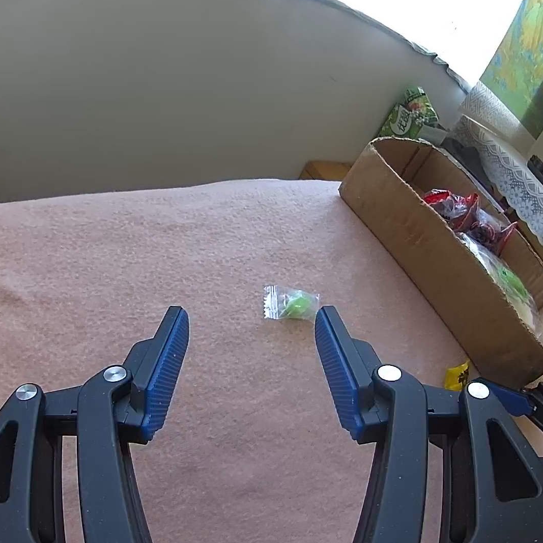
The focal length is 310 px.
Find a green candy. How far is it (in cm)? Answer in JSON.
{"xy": [293, 305], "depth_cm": 18.2}
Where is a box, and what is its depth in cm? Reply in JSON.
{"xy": [435, 251], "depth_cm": 21.2}
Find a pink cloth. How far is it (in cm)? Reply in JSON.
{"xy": [54, 277], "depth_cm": 15.0}
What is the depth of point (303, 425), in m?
0.141
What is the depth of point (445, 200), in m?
0.273
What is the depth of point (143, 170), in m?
0.649
